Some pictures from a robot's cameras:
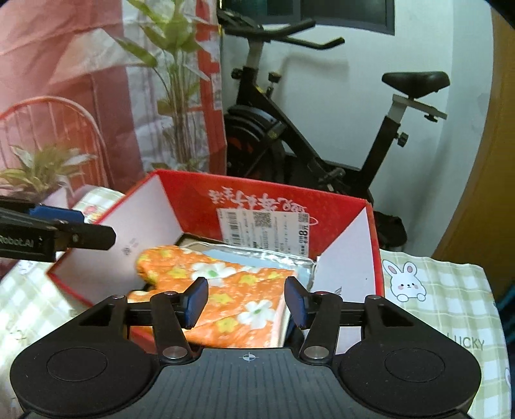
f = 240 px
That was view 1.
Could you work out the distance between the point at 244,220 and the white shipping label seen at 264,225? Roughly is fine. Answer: Around 28 millimeters, point to point.
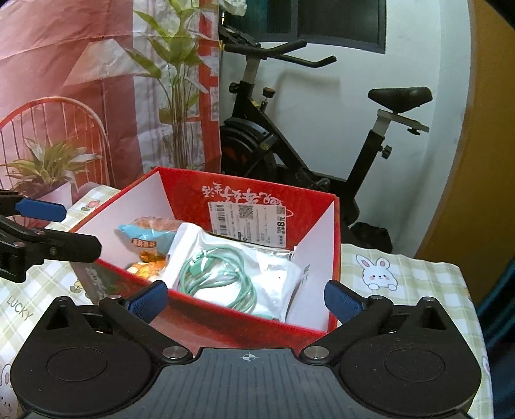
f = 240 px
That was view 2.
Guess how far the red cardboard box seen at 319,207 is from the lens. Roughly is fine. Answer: I'd say 342 millimeters.
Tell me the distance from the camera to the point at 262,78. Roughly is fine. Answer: Roughly 1132 millimeters.
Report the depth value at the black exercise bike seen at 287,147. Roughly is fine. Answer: Looks like 970 millimeters.
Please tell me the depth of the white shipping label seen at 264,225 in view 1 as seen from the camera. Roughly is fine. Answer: About 332 millimeters from the camera.
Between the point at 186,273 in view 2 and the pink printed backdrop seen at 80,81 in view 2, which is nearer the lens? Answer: That would be the point at 186,273 in view 2.
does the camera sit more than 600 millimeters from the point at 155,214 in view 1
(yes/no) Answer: no
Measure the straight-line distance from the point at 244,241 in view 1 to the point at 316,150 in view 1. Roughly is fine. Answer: I'd say 942 millimeters.
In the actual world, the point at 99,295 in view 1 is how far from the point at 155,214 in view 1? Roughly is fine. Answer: Around 148 millimeters, point to point.
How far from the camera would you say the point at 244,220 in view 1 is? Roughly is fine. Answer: 338 millimeters.
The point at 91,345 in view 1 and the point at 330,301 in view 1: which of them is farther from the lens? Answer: The point at 330,301 in view 1 is the more distant one.
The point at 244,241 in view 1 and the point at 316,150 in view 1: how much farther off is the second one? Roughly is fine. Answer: Around 776 millimeters, I think.
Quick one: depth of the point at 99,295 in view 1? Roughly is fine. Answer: That's 235 millimeters.
